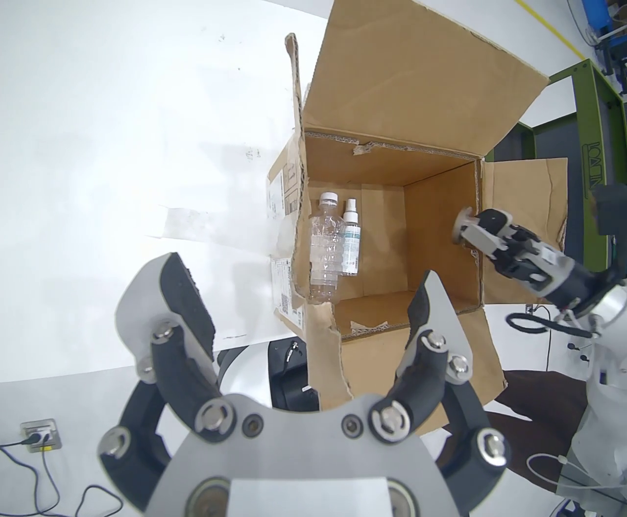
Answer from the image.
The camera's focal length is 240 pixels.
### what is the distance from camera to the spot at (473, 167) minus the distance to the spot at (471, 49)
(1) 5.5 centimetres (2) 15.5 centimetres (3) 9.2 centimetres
(2)

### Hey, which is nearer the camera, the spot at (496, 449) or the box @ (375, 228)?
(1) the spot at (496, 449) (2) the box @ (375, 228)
(1)

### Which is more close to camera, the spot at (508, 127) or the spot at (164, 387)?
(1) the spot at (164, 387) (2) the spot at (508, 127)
(1)

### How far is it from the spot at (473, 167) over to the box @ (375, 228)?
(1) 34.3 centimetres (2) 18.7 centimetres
(2)

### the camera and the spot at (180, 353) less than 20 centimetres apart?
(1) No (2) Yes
(2)

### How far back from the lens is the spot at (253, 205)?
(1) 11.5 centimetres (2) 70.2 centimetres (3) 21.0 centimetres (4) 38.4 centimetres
(4)

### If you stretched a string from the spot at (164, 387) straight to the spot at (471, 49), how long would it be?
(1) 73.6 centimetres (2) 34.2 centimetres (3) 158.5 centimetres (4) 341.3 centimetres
(2)

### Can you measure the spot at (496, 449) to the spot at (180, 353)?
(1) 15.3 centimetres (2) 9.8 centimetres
(2)

